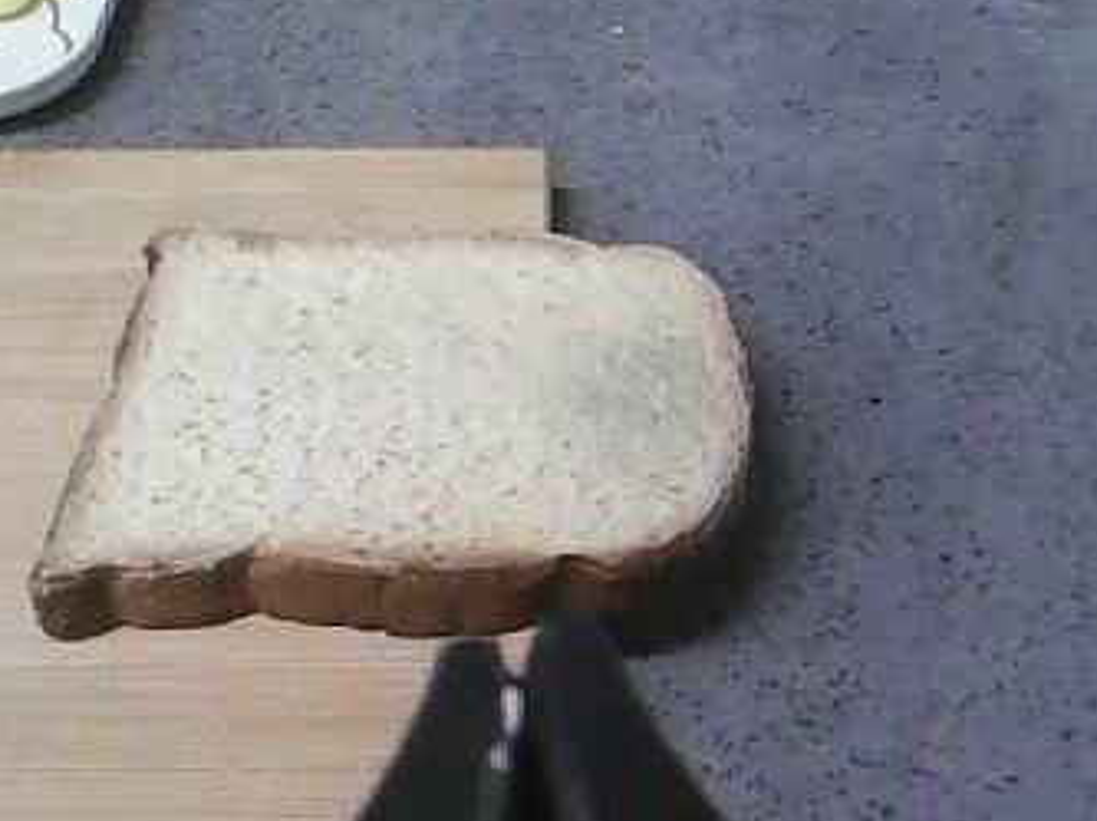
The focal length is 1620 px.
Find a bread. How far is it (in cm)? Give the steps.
Pixel: (420, 436)
Endpoints: (87, 433), (749, 433)
Size in pixels = 749 − 87 = 662 px
Physical size ≈ 13.5 cm
Depth = focal length × physical size ÷ size in pixels = 1620 × 13.5 ÷ 662 = 33.0 cm
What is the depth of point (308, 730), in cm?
29.7
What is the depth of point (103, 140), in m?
0.478
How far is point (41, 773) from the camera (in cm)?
29.2
